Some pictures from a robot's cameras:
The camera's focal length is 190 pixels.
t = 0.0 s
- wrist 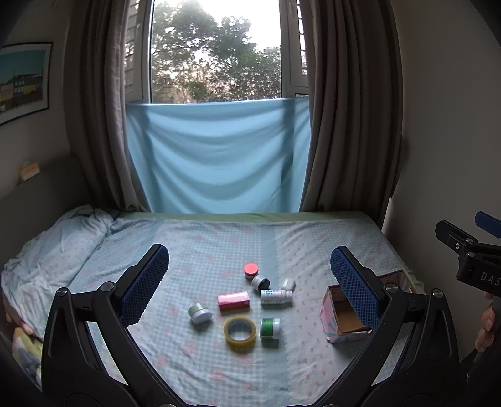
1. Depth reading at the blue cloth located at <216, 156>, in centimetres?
117.5 cm
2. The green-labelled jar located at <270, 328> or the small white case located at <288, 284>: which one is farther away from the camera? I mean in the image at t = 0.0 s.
the small white case
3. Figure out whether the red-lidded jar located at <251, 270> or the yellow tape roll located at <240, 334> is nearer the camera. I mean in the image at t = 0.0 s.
the yellow tape roll
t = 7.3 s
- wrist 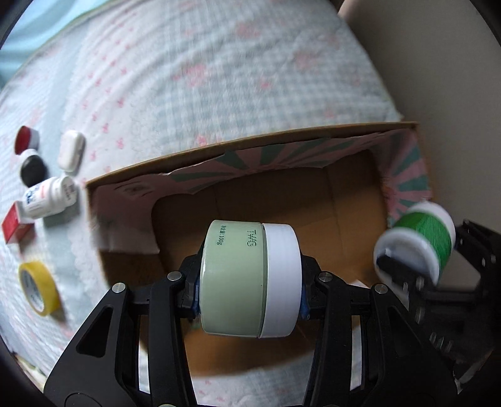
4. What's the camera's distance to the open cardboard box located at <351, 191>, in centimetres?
22.5 cm
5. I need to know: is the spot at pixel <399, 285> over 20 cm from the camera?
nope
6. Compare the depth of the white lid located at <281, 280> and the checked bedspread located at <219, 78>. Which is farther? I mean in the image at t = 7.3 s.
the checked bedspread
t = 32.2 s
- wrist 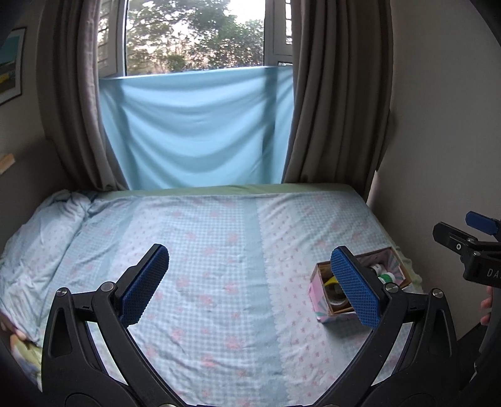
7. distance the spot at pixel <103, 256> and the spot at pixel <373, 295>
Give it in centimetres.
88.9 cm
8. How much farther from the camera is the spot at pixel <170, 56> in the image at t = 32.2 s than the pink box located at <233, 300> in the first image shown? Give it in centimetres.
28.4 cm
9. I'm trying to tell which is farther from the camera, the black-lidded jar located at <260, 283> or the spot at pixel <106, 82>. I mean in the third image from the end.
the spot at pixel <106, 82>
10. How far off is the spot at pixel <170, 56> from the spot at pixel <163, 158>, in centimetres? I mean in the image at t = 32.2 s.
64.7 cm
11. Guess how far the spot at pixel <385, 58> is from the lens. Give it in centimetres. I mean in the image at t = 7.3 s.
35.7 cm
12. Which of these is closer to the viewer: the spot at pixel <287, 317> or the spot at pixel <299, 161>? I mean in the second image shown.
the spot at pixel <287, 317>
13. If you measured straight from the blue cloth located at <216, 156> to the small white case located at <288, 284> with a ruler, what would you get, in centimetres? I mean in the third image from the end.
85.1 cm
